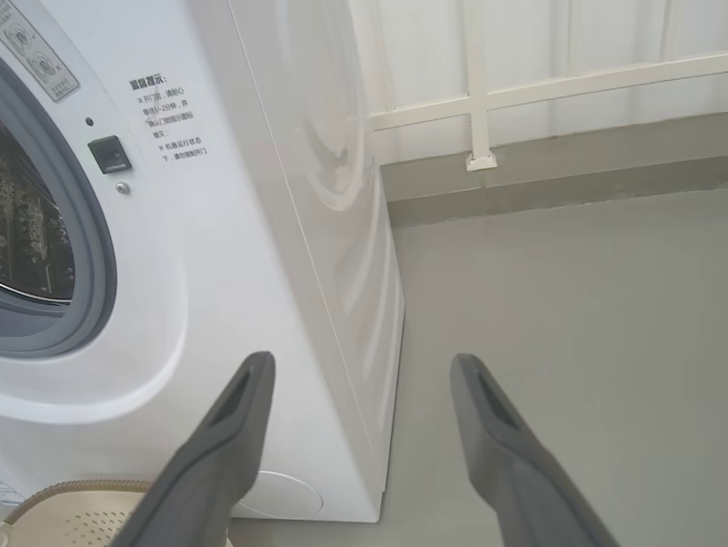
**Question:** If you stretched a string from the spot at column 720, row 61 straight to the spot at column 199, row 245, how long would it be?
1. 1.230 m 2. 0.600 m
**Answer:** 1

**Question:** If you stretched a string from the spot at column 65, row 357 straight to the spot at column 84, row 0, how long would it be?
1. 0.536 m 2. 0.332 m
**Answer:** 2

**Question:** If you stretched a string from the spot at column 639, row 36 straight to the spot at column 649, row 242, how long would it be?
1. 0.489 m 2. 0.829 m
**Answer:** 1

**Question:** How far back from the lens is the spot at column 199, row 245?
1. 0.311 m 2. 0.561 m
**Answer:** 1

